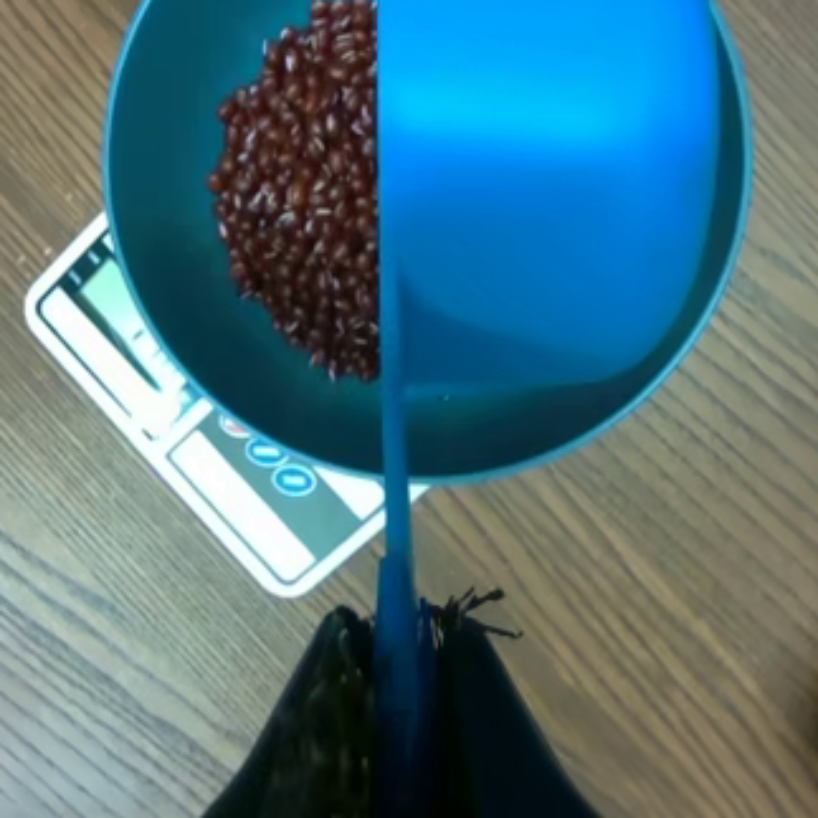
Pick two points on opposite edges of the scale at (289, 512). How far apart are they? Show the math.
Real size ≈ 15.4 cm
Opposite edges: (51, 265), (346, 560)
Size in the image = √((346 − 51)² + (560 − 265)²) = 417 px
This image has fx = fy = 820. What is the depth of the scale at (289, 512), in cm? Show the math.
Distance = focal length × real size ÷ size in the image = 820 × 15.4 ÷ 417 = 30.3 cm
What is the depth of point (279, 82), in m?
0.257
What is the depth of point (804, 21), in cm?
30.6
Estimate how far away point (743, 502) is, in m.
0.314
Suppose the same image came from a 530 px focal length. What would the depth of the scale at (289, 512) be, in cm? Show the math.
Distance = focal length × real size ÷ size in the image = 530 × 15.4 ÷ 417 = 19.6 cm
